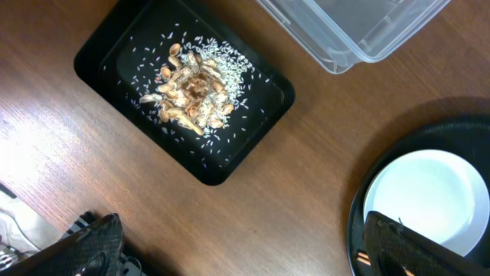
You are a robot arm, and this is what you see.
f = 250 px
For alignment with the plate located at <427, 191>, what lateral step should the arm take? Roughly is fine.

Best guess: 28 centimetres to the right.

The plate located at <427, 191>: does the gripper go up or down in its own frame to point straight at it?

You'd move down.

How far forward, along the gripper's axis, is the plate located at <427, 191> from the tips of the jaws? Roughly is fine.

Roughly 24 centimetres.

